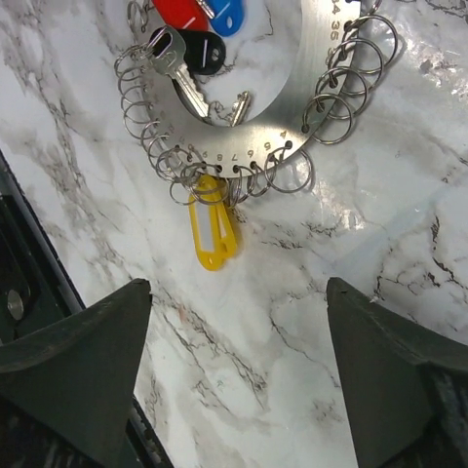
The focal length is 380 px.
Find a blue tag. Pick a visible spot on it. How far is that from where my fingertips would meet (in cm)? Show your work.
Where the fingertips would meet: at (236, 286), depth ≈ 14.9 cm
Blue tag: at (226, 21), depth ≈ 19.9 cm
Ahead = object depth − fingertip depth = 19.9 − 14.9 = 5.0 cm
Right of the fingertips ≈ -0.7 cm
Down from the fingertips ≈ -13.2 cm
Total distance = √(ahead² + right² + down²) = √(5.0² + (-0.7)² + (-13.2)²) = 14.1 cm
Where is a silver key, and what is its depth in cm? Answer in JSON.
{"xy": [168, 63], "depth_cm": 21.5}
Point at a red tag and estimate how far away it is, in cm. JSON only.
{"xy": [181, 14], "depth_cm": 20.5}
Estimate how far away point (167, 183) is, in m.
0.242
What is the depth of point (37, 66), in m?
0.314
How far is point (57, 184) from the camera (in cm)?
31.7
